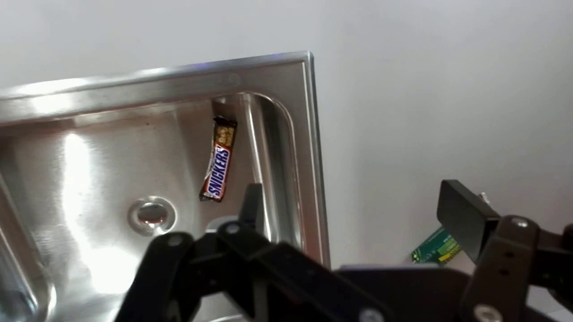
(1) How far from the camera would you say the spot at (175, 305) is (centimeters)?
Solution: 8.7
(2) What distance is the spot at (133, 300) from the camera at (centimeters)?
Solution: 8.4
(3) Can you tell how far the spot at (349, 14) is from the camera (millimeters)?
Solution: 350
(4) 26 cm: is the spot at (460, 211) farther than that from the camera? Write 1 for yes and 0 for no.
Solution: 0
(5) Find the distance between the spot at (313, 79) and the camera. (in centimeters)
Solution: 35.8
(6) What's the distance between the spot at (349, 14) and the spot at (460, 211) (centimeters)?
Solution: 27.6
